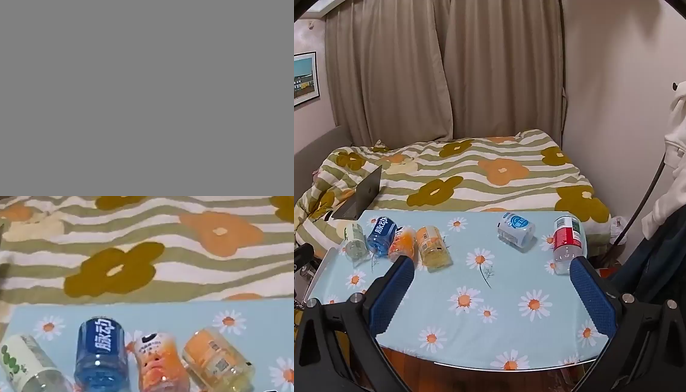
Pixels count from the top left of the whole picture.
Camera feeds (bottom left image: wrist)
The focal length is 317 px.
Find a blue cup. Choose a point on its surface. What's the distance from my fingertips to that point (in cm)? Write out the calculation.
Where the fingertips would meet: pixel (121, 383), depth ≈ 13.1 cm
Blue cup: pixel (101, 358), depth ≈ 37.3 cm
Forward = object depth - fingertip depth = 37.3 - 13.1 = 24.2 cm
Right of the fingertips ≈ -2.4 cm
Down from the fingertips ≈ 3.4 cm
Distance = sqrt(forward^2 + right^2 + down^2) = sqrt(24.2^2 + (-2.4)^2 + 3.4^2) = 24.6 cm
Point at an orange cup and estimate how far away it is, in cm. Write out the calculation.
Position in the image: (160, 371)
Opposite edges: (139, 375), (185, 368)
Apparent span = sqrt((185 - 139)^2 + (375 - 368)^2) = 47 px
True span ≈ 5.5 cm
Distance = focal length * true span / apparent span = 317 * 5.5 / 47 = 37.1 cm
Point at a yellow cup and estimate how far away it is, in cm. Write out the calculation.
Position in the image: (219, 366)
Opposite edges: (199, 380), (238, 351)
Apparent span = sqrt((238 - 199)^2 + (380 - 351)^2) = 49 px
True span ≈ 5.9 cm
Distance = focal length * true span / apparent span = 317 * 5.9 / 49 = 38.2 cm
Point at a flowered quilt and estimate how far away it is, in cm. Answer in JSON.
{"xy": [150, 243], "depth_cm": 96.4}
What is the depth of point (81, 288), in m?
0.88
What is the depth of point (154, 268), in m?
0.87
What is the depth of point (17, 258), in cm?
103.5
